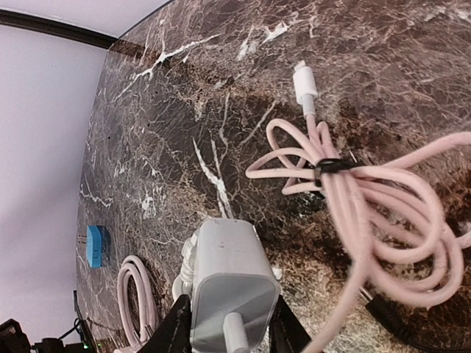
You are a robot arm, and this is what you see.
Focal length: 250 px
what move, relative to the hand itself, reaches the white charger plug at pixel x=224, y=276 Should be 0.2 centimeters to the left, 2.6 centimeters up and 0.7 centimeters back.
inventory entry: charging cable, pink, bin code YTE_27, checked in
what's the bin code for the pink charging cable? YTE_27
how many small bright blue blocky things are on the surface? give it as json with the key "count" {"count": 1}
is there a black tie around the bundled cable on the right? yes, there is
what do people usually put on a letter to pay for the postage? a stamp
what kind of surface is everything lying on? it's a dark brown, marble-look surface with white veins.
